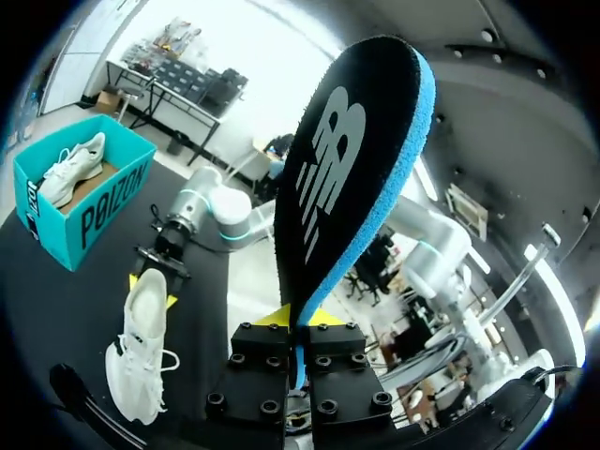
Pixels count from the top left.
Q1. Please tell me the depth of pixel column 271, row 153 as seen from the camera. I need it in m. A rough figure will do. Just the number.
A1. 2.6

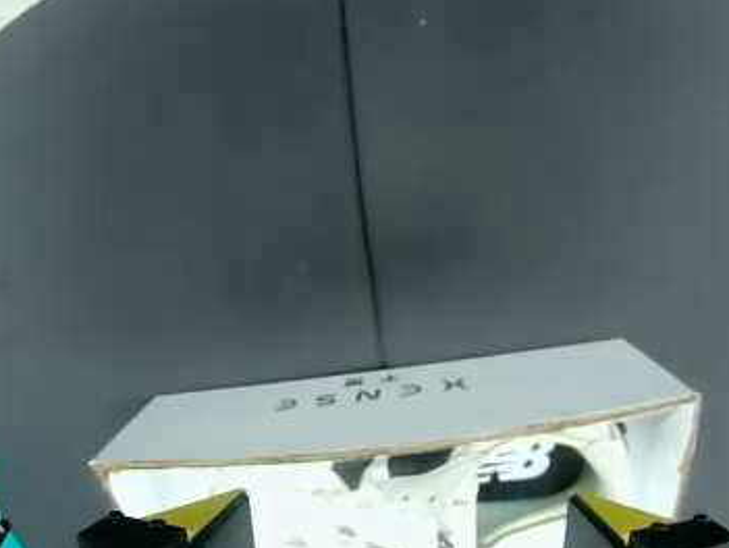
Q2. Please tell me the depth of pixel column 63, row 260 as seen from the camera. I need it in m. A rough figure will do. Just the number.
A2. 0.3

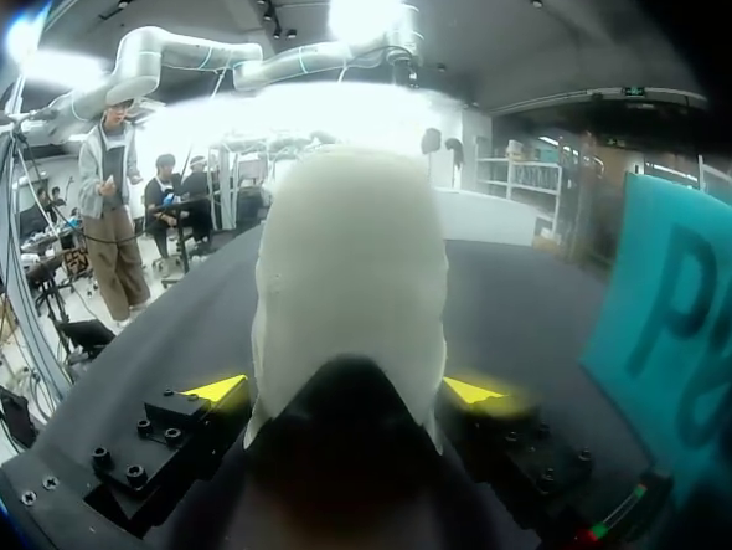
Q3. Please tell me the depth of pixel column 462, row 332 as seen from the camera. I need it in m. A rough figure will do. Just the number.
A3. 0.2

